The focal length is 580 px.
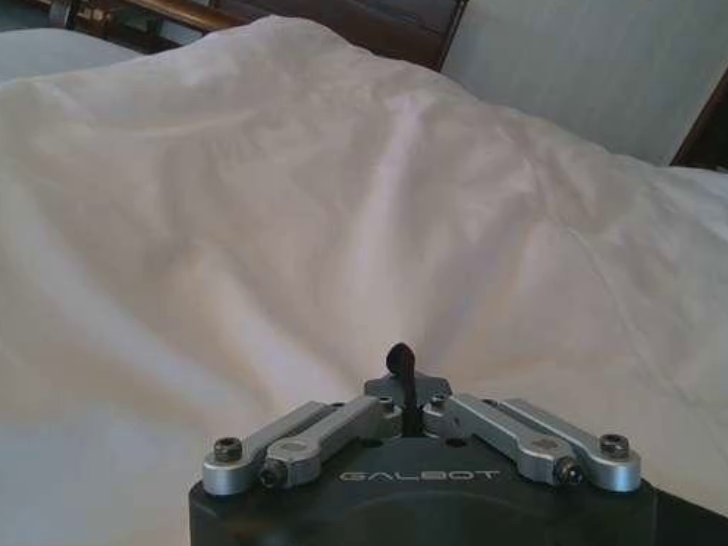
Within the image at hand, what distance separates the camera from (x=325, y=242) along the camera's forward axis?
375 millimetres

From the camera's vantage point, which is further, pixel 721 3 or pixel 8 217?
pixel 721 3

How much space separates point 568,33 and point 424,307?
131.09 inches

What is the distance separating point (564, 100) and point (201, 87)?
3.208 meters

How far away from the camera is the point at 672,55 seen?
3.190m

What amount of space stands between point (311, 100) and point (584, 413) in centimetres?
51.6

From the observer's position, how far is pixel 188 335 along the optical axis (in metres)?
0.246

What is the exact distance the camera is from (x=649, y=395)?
0.341 meters

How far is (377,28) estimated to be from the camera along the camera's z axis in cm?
272.7

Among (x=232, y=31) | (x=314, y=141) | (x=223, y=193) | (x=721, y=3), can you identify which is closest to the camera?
(x=223, y=193)

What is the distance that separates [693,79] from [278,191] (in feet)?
11.796

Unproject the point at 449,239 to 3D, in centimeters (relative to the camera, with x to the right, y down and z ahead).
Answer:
(6.6, -2.6, 44.7)

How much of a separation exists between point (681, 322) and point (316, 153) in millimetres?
339

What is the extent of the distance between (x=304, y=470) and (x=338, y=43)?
1251mm

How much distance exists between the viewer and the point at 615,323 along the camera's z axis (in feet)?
1.365

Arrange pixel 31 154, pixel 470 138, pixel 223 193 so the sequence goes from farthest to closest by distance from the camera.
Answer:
1. pixel 470 138
2. pixel 223 193
3. pixel 31 154

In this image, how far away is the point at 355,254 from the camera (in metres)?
0.374

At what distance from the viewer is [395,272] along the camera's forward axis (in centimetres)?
36.7

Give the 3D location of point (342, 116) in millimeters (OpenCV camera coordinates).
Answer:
(-25, -183, 674)

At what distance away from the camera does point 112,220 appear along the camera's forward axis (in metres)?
0.283

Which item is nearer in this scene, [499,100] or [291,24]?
[291,24]

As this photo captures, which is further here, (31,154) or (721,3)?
(721,3)

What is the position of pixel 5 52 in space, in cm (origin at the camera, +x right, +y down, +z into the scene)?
(-63.8, -39.3, 101.7)
